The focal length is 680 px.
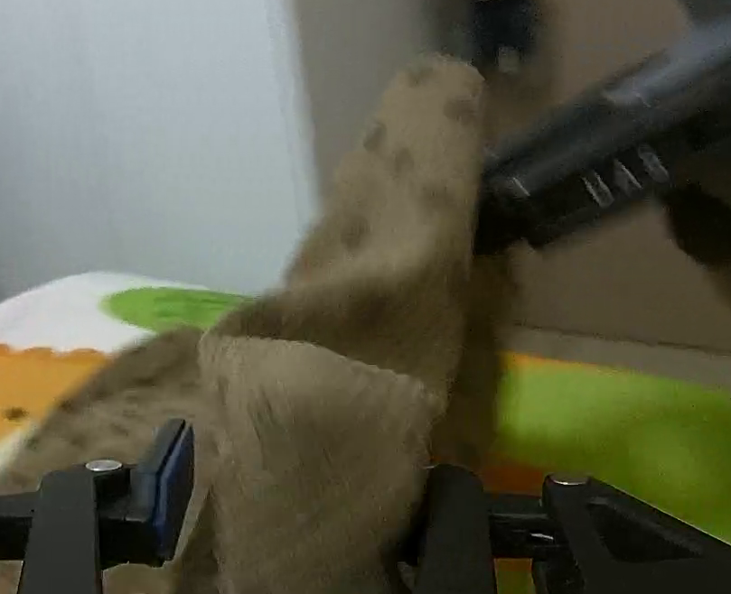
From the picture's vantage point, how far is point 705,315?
3.941 feet

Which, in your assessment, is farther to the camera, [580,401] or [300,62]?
[300,62]

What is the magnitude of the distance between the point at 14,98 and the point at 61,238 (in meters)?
0.271

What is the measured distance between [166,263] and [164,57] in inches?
12.95

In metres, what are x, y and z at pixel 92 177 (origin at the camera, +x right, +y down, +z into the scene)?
(-0.439, -0.195, 1.020)

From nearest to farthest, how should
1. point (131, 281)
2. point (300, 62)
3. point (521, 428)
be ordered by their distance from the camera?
point (521, 428) → point (131, 281) → point (300, 62)

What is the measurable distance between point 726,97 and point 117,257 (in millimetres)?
1054

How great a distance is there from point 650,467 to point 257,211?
2.309 feet

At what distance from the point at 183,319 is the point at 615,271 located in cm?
99.4

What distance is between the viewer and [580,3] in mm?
1097

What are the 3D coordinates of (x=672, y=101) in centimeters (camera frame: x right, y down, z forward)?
(8.3, -5.0, 16.2)

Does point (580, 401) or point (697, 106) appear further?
point (580, 401)

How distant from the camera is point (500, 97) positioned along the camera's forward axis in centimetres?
124.0

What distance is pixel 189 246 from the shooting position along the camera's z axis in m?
0.992

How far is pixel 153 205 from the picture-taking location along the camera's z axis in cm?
98.7

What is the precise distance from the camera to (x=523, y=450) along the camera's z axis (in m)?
0.324

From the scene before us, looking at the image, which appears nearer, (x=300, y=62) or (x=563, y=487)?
(x=563, y=487)

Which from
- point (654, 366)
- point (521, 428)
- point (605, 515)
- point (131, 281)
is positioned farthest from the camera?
point (654, 366)

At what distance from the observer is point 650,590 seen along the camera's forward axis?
6.9 cm

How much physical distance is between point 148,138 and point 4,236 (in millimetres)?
497

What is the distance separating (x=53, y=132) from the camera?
3.346 feet

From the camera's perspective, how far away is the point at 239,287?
984mm

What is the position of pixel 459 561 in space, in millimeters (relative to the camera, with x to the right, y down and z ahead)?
(13, 33, 81)
